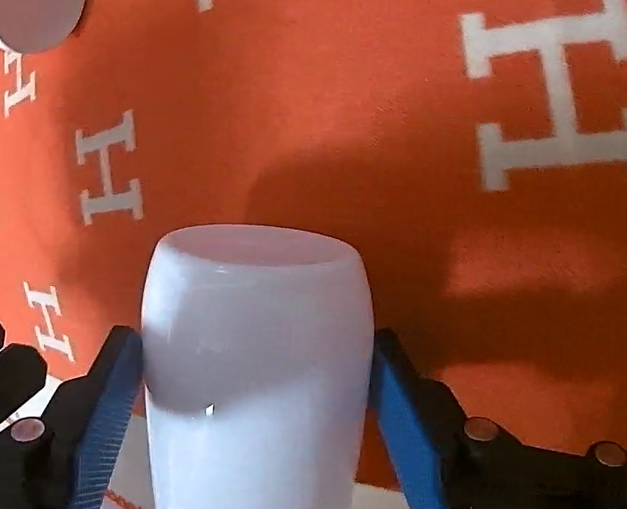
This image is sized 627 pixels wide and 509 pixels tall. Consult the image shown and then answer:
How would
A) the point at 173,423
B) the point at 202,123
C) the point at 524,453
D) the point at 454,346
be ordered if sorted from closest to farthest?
1. the point at 524,453
2. the point at 173,423
3. the point at 454,346
4. the point at 202,123

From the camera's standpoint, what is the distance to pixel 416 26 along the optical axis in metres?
0.111

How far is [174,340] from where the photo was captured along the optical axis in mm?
97

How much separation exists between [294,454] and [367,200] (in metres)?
0.070

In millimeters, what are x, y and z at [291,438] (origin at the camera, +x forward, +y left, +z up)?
(97, 4, -41)

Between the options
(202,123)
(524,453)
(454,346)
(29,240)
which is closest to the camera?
(524,453)

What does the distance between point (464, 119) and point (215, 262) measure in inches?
2.80

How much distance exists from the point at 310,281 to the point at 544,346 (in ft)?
0.220

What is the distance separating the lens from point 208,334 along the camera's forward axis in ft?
0.304

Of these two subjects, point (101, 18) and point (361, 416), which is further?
point (101, 18)

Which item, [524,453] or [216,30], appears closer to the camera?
[524,453]

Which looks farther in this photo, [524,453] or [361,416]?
[361,416]

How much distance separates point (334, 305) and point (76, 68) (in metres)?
0.177

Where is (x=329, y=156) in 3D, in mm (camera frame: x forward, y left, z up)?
(132, -5, 28)

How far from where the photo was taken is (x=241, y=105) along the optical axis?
14.4cm

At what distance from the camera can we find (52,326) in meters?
0.242

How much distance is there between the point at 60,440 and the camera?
0.239 feet

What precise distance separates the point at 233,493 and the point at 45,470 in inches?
1.80

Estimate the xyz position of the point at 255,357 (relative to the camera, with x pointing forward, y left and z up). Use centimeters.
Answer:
(9.2, 1.1, -2.1)

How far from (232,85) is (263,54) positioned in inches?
0.63

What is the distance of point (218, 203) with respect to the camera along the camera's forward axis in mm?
157

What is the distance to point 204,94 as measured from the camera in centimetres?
15.1

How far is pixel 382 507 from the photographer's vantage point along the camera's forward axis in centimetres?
14.5
